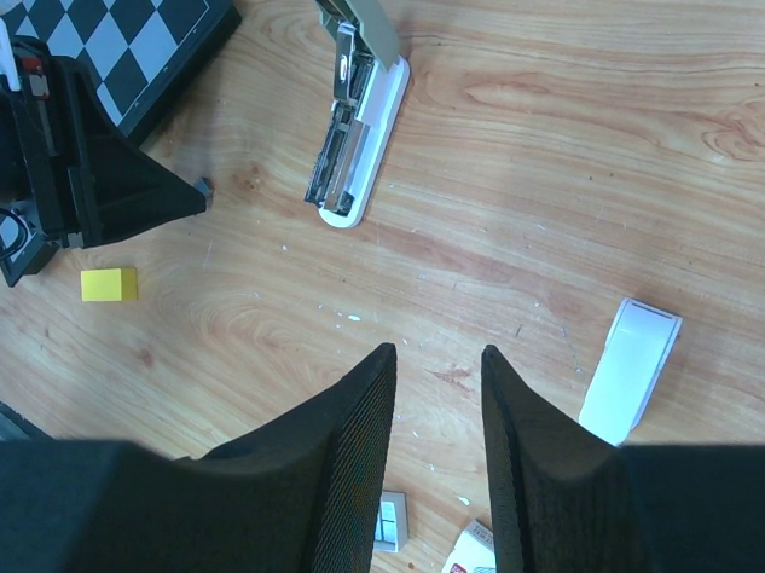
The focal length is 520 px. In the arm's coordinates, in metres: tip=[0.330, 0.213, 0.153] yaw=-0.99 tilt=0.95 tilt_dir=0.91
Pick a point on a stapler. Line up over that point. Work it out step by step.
Stapler: at (371, 69)
Where the gripper would land: (552, 329)
Gap right in the picture ≈ -0.090 m
Gap up in the picture ≈ 0.138 m
Picture right, in the arm's axes = (cos(yaw), sin(yaw)) = (cos(-0.99), sin(-0.99)) = (0.549, -0.836)
Picture up, in the arm's axes = (-sin(yaw), cos(yaw)) = (0.836, 0.549)
Move = gap right × picture right + gap up × picture up = -0.090 × (0.549, -0.836) + 0.138 × (0.836, 0.549) = (0.066, 0.151) m
Goal = tip + move = (0.330, 0.213) + (0.066, 0.151) = (0.396, 0.364) m
Distance to move = √(0.066² + 0.151²) = 0.165 m
Lined up before the move (within 0.02 m)? 0.165 ≥ 0.02, so no
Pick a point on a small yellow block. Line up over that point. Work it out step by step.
Small yellow block: at (109, 284)
Where the gripper would land: (552, 329)
Gap right in the picture ≈ -0.344 m
Gap up in the picture ≈ 0.023 m
Picture right, in the arm's axes = (cos(yaw), sin(yaw)) = (cos(-0.99), sin(-0.99)) = (0.549, -0.836)
Picture up, in the arm's axes = (-sin(yaw), cos(yaw)) = (0.836, 0.549)
Move = gap right × picture right + gap up × picture up = -0.344 × (0.549, -0.836) + 0.023 × (0.836, 0.549) = (-0.170, 0.300) m
Goal = tip + move = (0.330, 0.213) + (-0.170, 0.300) = (0.160, 0.513) m
Distance to move = √((-0.170)² + 0.300²) = 0.345 m
Lined up before the move (within 0.02 m)? 0.345 ≥ 0.02, so no
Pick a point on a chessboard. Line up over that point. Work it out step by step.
Chessboard: at (144, 42)
Where the gripper would land: (552, 329)
Gap right in the picture ≈ -0.283 m
Gap up in the picture ≈ 0.193 m
Picture right, in the arm's axes = (cos(yaw), sin(yaw)) = (cos(-0.99), sin(-0.99)) = (0.549, -0.836)
Picture up, in the arm's axes = (-sin(yaw), cos(yaw)) = (0.836, 0.549)
Move = gap right × picture right + gap up × picture up = -0.283 × (0.549, -0.836) + 0.193 × (0.836, 0.549) = (0.006, 0.343) m
Goal = tip + move = (0.330, 0.213) + (0.006, 0.343) = (0.336, 0.556) m
Distance to move = √(0.006² + 0.343²) = 0.343 m
Lined up before the move (within 0.02 m)? 0.343 ≥ 0.02, so no
